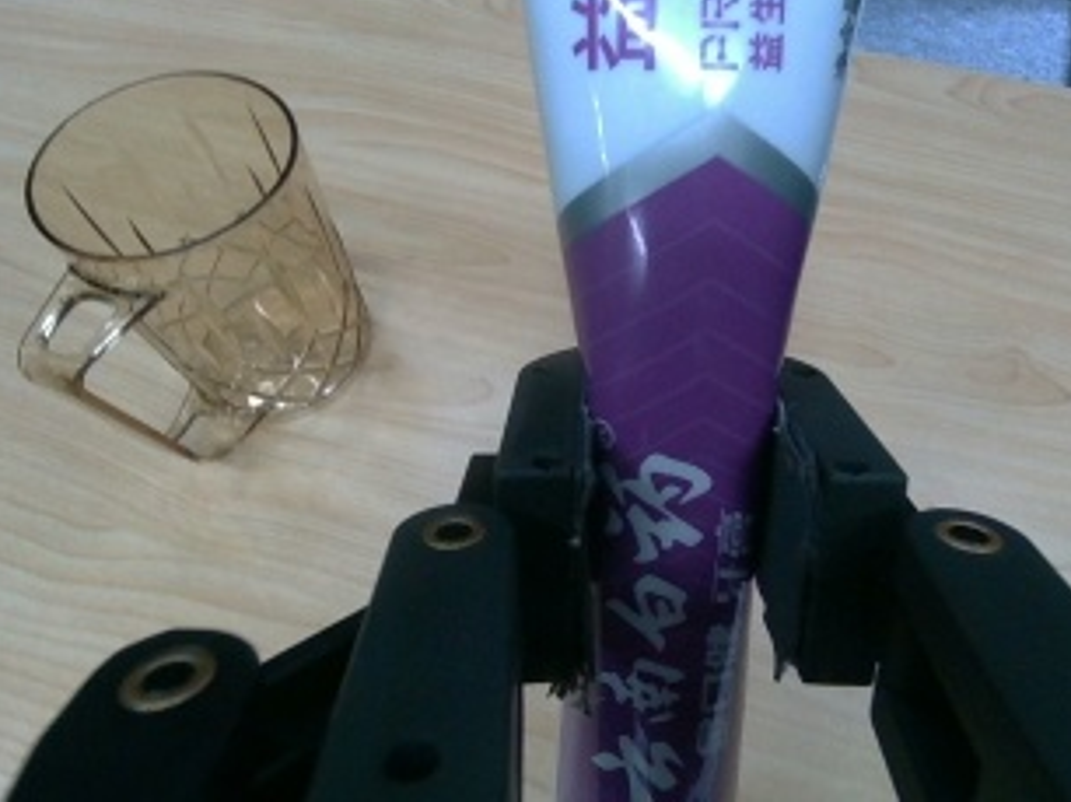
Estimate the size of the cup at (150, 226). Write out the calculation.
True size: about 12.0 cm
Edges: (101, 99), (233, 442)
Size in the image = sqrt((233 - 101)^2 + (442 - 99)^2) = 368 px
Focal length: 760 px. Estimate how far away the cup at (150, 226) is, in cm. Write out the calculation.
Distance = focal length * true size / size in the image = 760 * 12.0 / 368 = 24.8 cm
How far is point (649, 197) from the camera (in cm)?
7.5
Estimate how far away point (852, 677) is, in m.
0.080
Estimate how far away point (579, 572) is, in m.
0.077
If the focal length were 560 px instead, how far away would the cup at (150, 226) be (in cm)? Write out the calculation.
Distance = focal length * true size / size in the image = 560 * 12.0 / 368 = 18.3 cm
